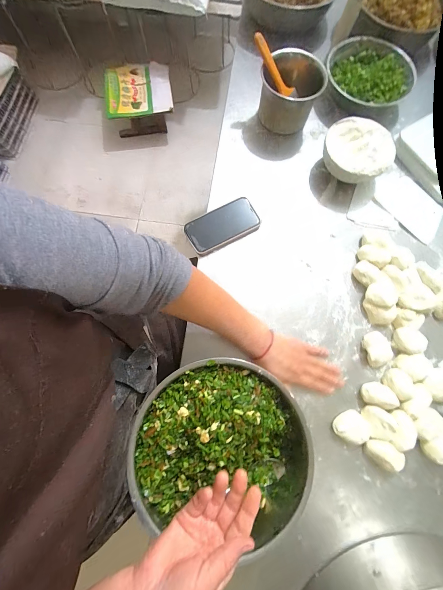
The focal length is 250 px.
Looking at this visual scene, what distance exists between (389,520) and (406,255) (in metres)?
0.460

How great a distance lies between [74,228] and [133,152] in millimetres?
1558

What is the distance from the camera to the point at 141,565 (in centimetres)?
25.1

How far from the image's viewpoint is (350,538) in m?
0.407

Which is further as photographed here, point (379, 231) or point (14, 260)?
point (379, 231)

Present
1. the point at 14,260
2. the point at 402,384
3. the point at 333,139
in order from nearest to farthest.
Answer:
the point at 14,260, the point at 402,384, the point at 333,139

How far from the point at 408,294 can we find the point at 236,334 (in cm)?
34.4

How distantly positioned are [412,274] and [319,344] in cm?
22.6

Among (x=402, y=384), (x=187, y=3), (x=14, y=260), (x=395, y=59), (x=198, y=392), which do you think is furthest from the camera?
(x=187, y=3)

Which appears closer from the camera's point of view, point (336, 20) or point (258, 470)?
point (258, 470)

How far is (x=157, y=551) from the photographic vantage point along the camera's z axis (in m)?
0.258

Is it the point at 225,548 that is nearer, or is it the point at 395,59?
the point at 225,548

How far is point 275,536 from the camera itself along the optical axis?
33.8cm

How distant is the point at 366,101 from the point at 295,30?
0.981 feet

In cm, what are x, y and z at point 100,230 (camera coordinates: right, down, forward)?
(-11.4, -6.1, 23.1)

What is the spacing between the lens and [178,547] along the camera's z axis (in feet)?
0.876

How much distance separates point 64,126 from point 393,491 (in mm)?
2084

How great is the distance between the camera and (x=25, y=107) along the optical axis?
4.533 feet

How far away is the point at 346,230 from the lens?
524 millimetres

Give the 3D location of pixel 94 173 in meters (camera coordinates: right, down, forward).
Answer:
(-0.780, -0.749, 1.492)

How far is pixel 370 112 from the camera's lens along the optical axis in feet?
1.850

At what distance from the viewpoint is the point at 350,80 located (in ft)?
1.813

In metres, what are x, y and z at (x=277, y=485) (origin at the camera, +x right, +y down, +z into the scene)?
(0.088, 0.299, 0.397)
